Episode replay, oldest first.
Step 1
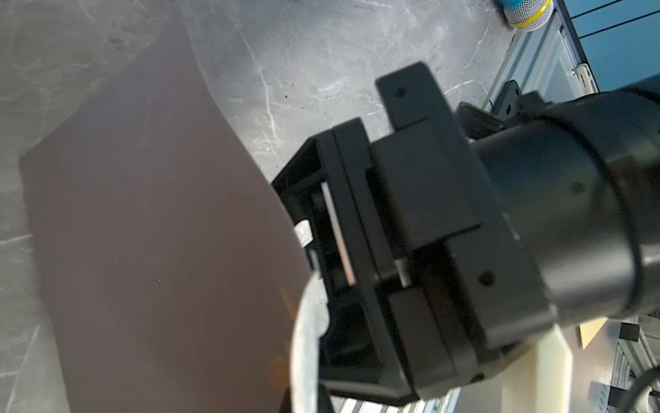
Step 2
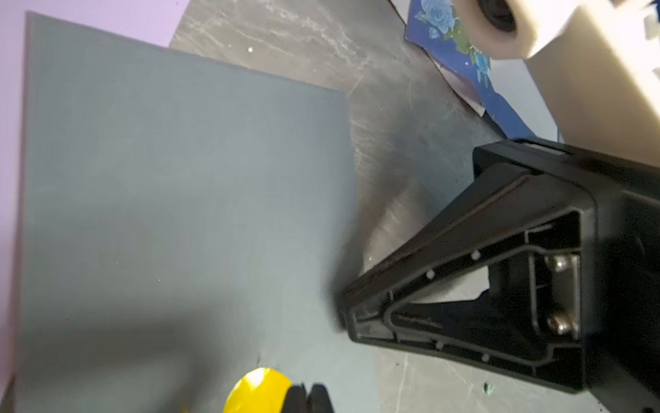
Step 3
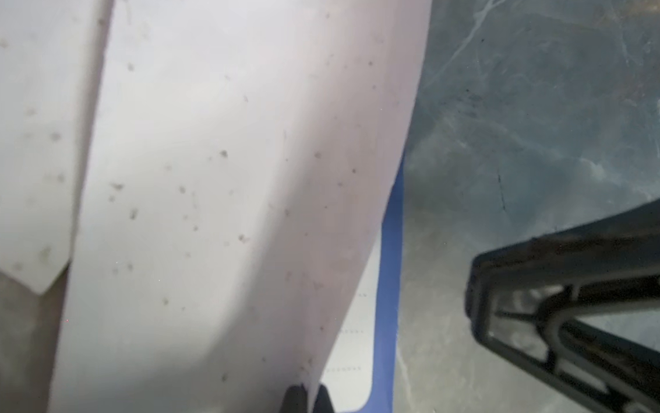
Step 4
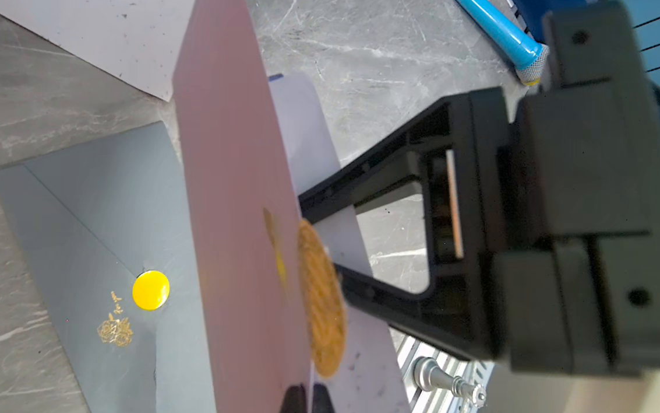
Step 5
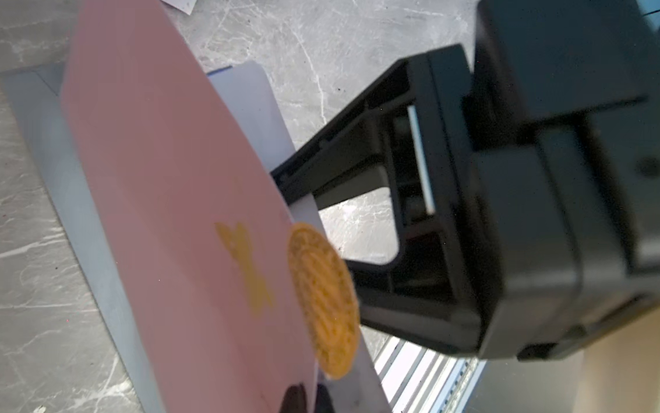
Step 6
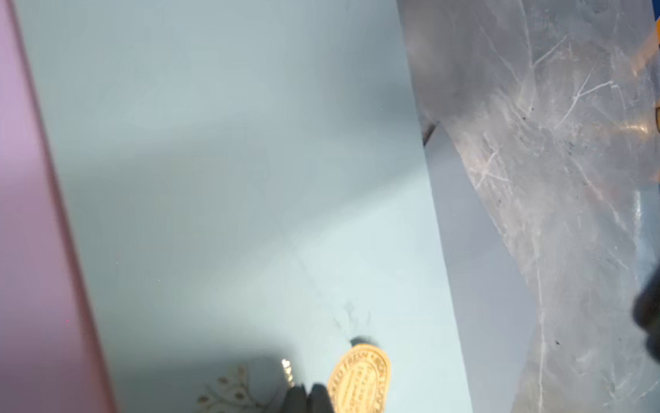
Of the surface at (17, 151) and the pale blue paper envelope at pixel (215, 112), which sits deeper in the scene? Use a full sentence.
Of the two, the surface at (17, 151) and the pale blue paper envelope at pixel (215, 112), the farther is the pale blue paper envelope at pixel (215, 112).
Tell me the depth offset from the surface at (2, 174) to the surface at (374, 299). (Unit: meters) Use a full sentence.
The surface at (374, 299) is farther from the camera than the surface at (2, 174) by 0.061 m.
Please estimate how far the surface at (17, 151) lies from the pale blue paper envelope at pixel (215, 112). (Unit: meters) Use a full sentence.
A straight line from the surface at (17, 151) to the pale blue paper envelope at pixel (215, 112) would be 0.038 m long.
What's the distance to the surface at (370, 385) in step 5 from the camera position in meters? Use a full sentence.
The surface at (370, 385) in step 5 lies at roughly 0.093 m from the camera.
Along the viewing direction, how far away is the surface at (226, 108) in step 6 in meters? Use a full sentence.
The surface at (226, 108) in step 6 appears at a camera distance of 0.091 m.
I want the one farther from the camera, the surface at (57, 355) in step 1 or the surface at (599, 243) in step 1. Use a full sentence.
Seen from the camera, of the surface at (57, 355) in step 1 and the surface at (599, 243) in step 1 the further one is the surface at (57, 355) in step 1.
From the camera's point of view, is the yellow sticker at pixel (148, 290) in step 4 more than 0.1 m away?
yes
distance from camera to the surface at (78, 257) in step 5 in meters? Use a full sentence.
The surface at (78, 257) in step 5 appears at a camera distance of 0.234 m.
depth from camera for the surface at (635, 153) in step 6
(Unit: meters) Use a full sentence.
The distance from the camera to the surface at (635, 153) in step 6 is 0.360 m.
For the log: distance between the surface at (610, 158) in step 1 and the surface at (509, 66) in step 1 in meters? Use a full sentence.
The Euclidean distance from the surface at (610, 158) in step 1 to the surface at (509, 66) in step 1 measures 0.454 m.
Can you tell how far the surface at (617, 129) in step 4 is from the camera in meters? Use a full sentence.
The camera sees the surface at (617, 129) in step 4 at a depth of 0.073 m.
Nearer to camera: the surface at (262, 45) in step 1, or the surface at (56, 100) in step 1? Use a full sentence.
Between the surface at (56, 100) in step 1 and the surface at (262, 45) in step 1, the nearer to the camera turns out to be the surface at (56, 100) in step 1.
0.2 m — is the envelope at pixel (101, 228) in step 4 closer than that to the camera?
no
